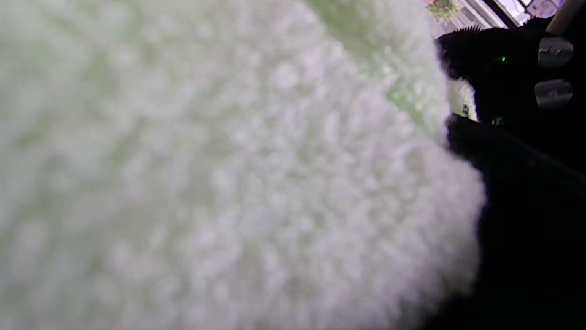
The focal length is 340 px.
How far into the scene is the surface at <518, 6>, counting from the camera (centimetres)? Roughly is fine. 306 cm.
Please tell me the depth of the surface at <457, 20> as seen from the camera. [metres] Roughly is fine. 0.76 m.
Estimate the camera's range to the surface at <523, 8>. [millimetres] 3072 mm.
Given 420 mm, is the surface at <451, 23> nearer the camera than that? No.
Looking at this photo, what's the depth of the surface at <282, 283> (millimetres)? 50 mm.
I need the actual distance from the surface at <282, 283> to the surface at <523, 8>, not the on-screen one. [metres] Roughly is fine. 4.02 m.
